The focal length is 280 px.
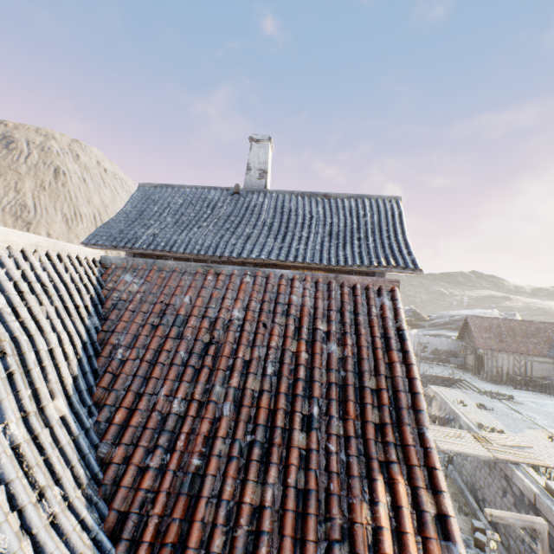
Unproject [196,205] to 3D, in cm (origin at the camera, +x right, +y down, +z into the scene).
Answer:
(-297, -262, 1017)

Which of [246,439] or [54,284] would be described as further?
[54,284]

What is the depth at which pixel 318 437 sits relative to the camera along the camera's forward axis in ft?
10.5

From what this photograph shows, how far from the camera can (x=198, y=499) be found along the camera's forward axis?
109 inches

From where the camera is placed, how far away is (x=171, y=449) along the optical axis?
10.3ft

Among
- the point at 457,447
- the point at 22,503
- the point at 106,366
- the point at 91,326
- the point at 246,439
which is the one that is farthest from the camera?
the point at 457,447

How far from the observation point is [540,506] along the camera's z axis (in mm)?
9273

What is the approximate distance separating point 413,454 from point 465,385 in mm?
28037

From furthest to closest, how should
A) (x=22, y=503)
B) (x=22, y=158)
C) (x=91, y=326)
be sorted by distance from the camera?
(x=22, y=158)
(x=91, y=326)
(x=22, y=503)

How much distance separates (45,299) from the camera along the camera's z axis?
363cm

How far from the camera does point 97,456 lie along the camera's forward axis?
3049 mm

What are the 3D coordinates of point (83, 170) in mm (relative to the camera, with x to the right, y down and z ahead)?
(-51248, -28318, 73375)

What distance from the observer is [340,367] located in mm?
3797

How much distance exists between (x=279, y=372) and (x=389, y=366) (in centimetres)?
151

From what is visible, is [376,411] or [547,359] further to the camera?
[547,359]

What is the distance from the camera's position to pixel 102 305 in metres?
4.59

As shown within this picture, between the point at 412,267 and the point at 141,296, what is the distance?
6.76m

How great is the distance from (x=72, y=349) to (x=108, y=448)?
1353 mm

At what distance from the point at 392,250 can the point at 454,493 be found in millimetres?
14568

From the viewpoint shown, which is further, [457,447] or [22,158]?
[22,158]

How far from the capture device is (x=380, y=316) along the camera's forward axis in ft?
14.5

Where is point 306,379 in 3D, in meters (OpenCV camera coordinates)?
(0.40, 1.37, 3.69)

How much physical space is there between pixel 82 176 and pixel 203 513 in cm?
8919
